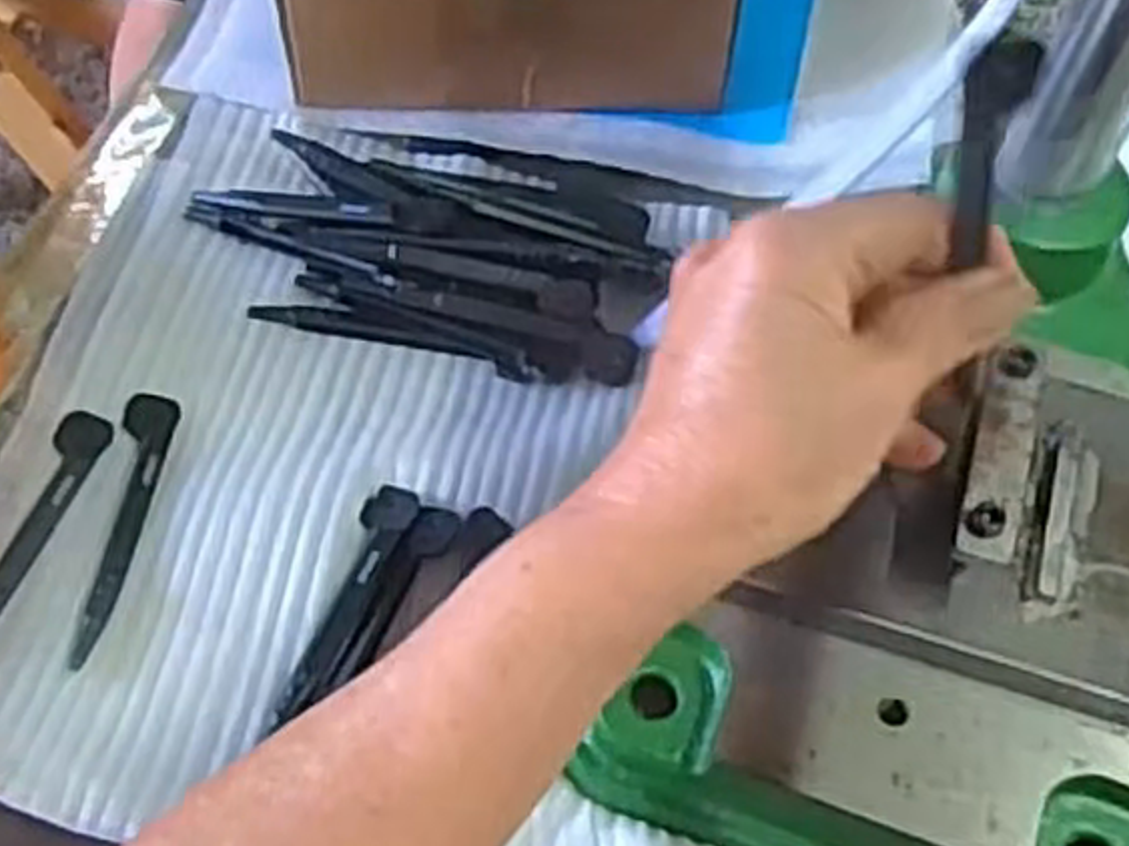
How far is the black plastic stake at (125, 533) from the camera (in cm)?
44.2
